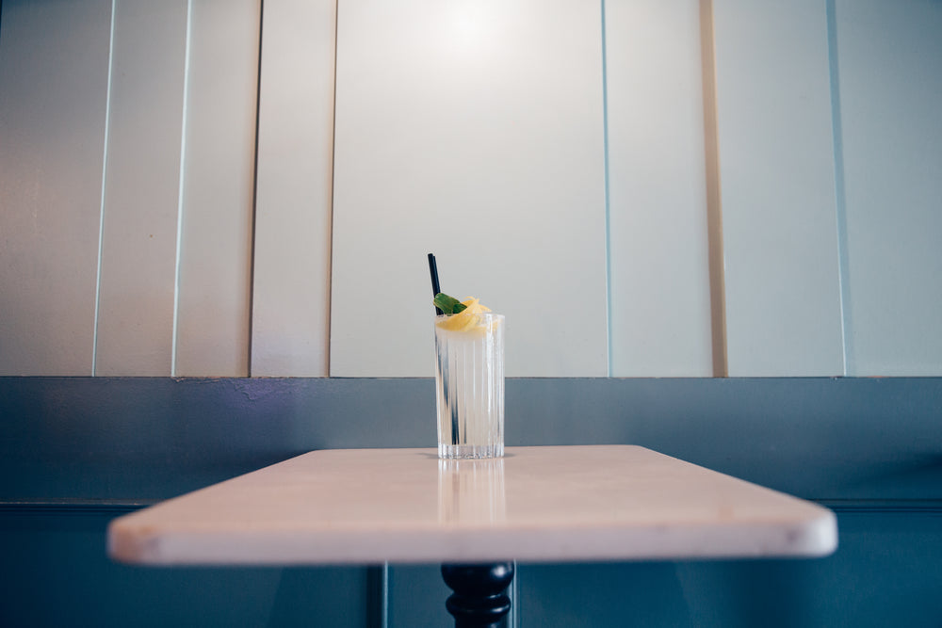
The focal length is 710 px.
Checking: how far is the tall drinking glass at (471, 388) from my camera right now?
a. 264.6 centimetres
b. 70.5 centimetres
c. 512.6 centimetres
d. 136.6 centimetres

b

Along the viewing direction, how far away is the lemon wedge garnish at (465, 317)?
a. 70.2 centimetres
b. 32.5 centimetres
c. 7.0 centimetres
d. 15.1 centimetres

a

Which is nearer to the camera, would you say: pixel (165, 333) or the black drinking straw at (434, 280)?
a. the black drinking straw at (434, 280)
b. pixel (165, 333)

a

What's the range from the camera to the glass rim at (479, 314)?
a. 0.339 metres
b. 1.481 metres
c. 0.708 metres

c

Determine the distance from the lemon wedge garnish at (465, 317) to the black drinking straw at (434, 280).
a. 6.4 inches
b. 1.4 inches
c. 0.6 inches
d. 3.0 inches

d

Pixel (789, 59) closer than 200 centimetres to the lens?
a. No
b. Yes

b

